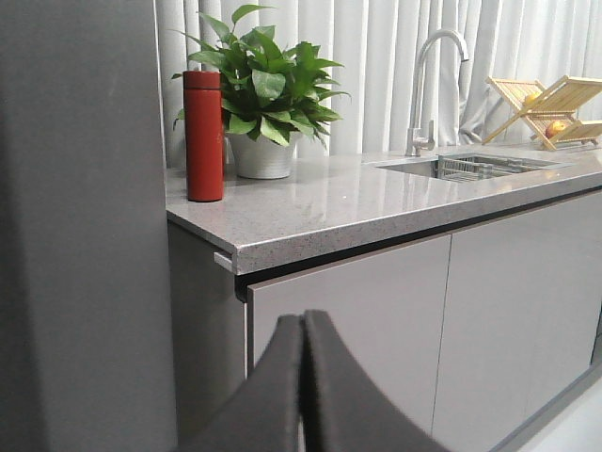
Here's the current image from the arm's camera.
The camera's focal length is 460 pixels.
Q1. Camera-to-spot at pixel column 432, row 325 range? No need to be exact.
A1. about 0.95 m

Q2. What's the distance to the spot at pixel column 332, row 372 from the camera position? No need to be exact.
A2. about 0.08 m

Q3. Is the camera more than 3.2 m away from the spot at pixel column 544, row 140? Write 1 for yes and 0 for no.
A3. 0

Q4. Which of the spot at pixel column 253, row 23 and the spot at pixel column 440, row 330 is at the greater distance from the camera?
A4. the spot at pixel column 253, row 23

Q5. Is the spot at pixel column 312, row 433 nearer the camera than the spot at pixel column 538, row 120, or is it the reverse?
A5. the spot at pixel column 312, row 433

